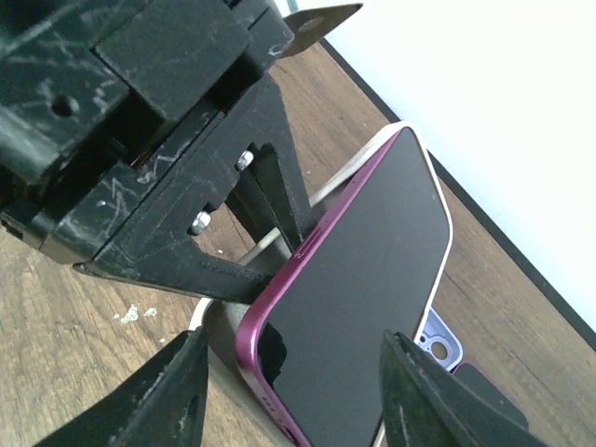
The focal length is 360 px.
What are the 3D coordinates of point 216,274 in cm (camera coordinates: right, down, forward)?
(-2.0, 1.3, 9.0)

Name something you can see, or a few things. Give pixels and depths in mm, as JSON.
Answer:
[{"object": "phone", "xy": [363, 298], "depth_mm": 132}]

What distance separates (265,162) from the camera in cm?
11.1

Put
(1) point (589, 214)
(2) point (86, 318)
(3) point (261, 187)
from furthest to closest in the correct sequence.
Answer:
1. (1) point (589, 214)
2. (2) point (86, 318)
3. (3) point (261, 187)

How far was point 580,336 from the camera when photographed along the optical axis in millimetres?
368

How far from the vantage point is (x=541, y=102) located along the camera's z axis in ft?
1.182

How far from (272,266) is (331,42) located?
558mm

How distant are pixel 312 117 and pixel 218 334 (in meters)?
0.391

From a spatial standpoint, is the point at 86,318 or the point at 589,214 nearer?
the point at 86,318

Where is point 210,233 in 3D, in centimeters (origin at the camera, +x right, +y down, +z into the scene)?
(-7.9, 0.9, 33.8)

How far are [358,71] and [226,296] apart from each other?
54.0cm

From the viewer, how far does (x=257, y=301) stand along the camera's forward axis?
97 millimetres

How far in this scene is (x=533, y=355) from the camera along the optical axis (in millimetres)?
344

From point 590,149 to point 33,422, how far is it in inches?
19.78

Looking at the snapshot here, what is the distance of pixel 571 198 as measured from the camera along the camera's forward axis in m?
0.368

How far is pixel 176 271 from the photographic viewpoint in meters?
0.081

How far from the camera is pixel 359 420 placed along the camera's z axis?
0.408 feet

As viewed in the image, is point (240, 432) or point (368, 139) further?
point (368, 139)
